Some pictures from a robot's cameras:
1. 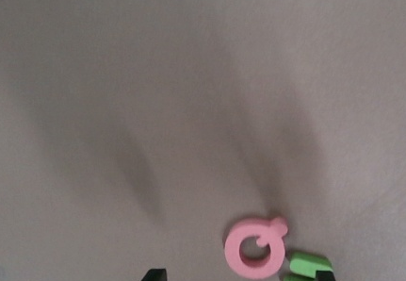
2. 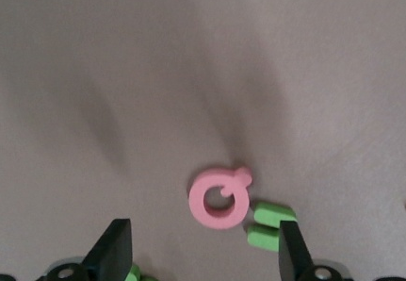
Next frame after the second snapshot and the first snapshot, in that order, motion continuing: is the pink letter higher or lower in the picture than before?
lower
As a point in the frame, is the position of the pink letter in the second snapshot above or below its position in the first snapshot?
above
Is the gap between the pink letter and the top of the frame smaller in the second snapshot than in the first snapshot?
yes
